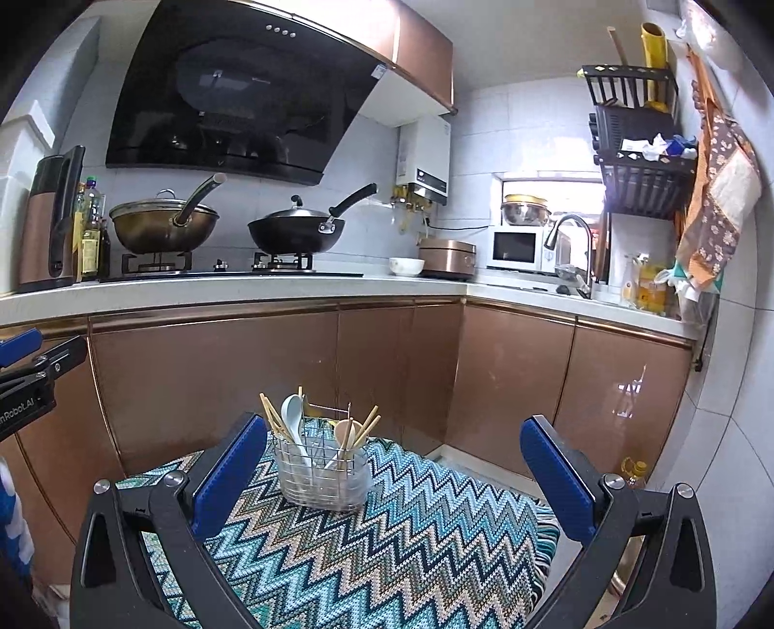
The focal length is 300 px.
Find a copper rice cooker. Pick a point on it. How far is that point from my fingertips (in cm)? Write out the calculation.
Where the fingertips would meet: at (396, 411), depth ≈ 12.9 cm
Copper rice cooker: at (447, 258), depth ≈ 148.8 cm
Ahead = object depth − fingertip depth = 148.8 − 12.9 = 135.9 cm
Right of the fingertips ≈ 27.5 cm
Down from the fingertips ≈ -40.0 cm
Distance = √(ahead² + right² + down²) = √(135.9² + 27.5² + (-40.0)²) = 144.3 cm
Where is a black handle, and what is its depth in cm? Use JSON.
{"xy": [366, 190], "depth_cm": 70.3}
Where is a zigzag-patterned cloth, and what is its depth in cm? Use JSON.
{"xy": [439, 549], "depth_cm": 33.7}
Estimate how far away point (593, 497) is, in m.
0.064
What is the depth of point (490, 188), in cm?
155.7
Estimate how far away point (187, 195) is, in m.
0.798
